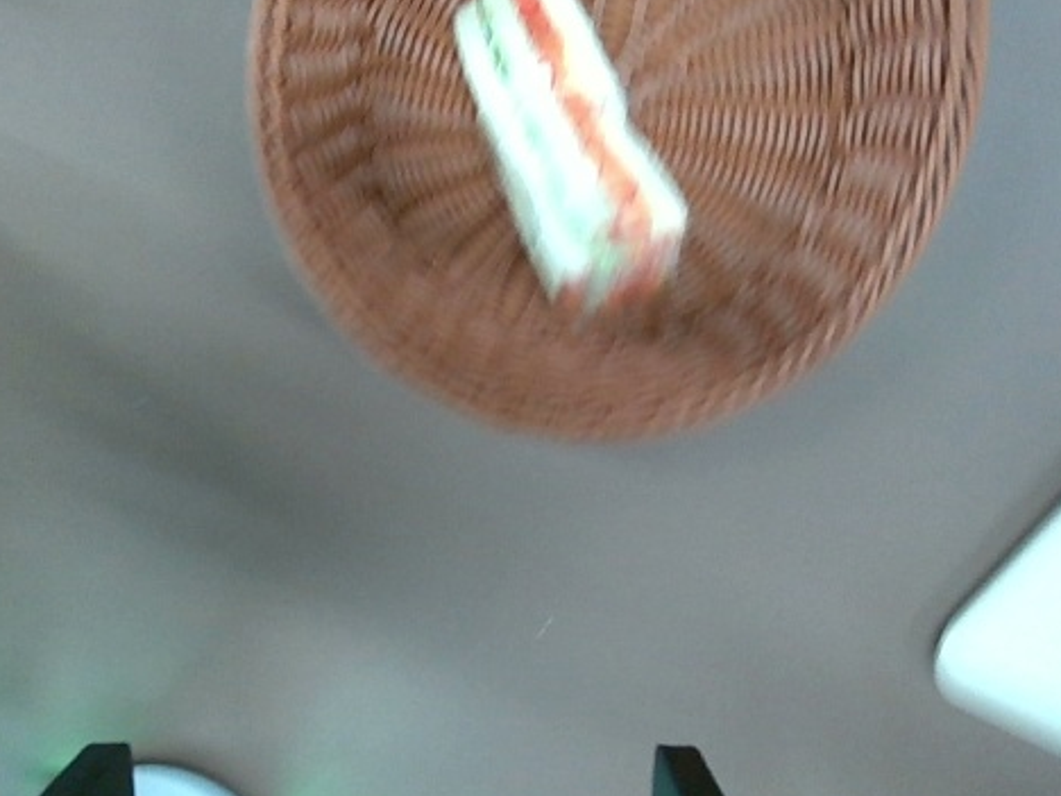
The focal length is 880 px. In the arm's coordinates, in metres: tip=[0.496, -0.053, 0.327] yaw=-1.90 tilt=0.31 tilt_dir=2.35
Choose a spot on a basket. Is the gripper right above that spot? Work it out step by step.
Basket: pixel (803, 259)
Going straight down, the gripper lands at: (526, 314)
Offset right in the image ~ 0.129 m
Offset up in the image ~ 0.031 m
Image right, in the arm's axes = (cos(yaw), sin(yaw)) = (cos(-1.90), sin(-1.90)) = (-0.323, -0.946)
Image up, in the arm's axes = (-sin(yaw), cos(yaw)) = (0.946, -0.323)
Move = offset right * image right + offset up * image up = 0.129 * (-0.323, -0.946) + 0.031 * (0.946, -0.323) = (-0.012, -0.132) m
New position = tip + move = (0.496, -0.053) + (-0.012, -0.132) = (0.484, -0.185) m
Distance to move = sqrt((-0.012)**2 + (-0.132)**2) = 0.133 m
Lined up (within 0.02 m)? 0.133 >= 0.02, so no
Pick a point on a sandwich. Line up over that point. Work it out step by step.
Sandwich: pixel (567, 137)
Going straight down, the gripper lands at: (526, 314)
Offset right in the image ~ 0.020 m
Offset up in the image ~ 0.090 m
Image right, in the arm's axes = (cos(yaw), sin(yaw)) = (cos(-1.90), sin(-1.90)) = (-0.323, -0.946)
Image up, in the arm's axes = (-sin(yaw), cos(yaw)) = (0.946, -0.323)
Move = offset right * image right + offset up * image up = 0.020 * (-0.323, -0.946) + 0.090 * (0.946, -0.323) = (0.079, -0.048) m
New position = tip + move = (0.496, -0.053) + (0.079, -0.048) = (0.575, -0.101) m
Distance to move = sqrt(0.079**2 + (-0.048)**2) = 0.092 m
Lined up before moving (within 0.02 m)? 0.092 >= 0.02, so no
